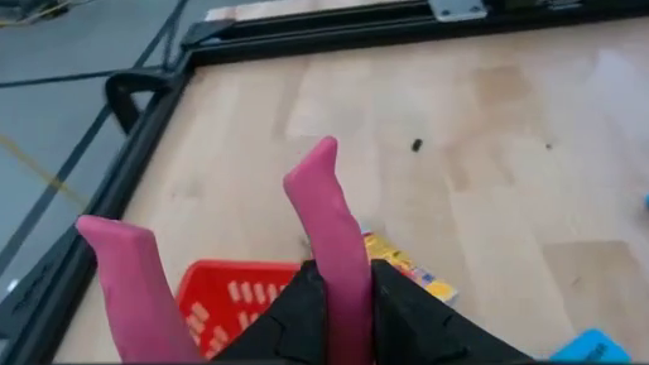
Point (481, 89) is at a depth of 38.3 centimeters.
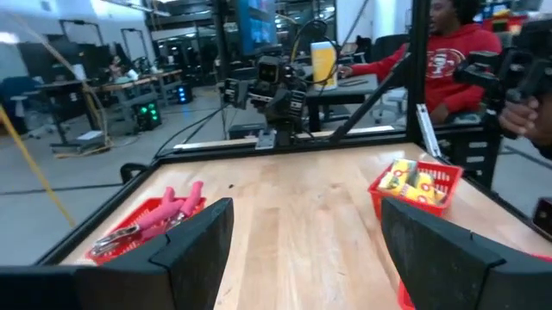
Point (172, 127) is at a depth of 463.3 centimeters.
